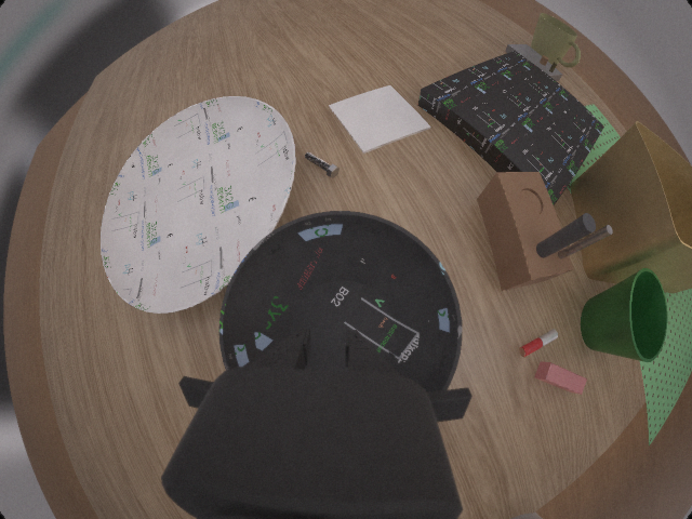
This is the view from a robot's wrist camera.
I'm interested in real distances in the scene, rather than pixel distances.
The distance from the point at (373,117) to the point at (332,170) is 9.4 cm.
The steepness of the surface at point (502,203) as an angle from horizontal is 89°.
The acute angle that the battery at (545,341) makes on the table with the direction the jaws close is 17°.
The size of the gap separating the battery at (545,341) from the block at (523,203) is 4.8 cm.
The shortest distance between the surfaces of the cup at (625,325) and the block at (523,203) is 5.9 cm.
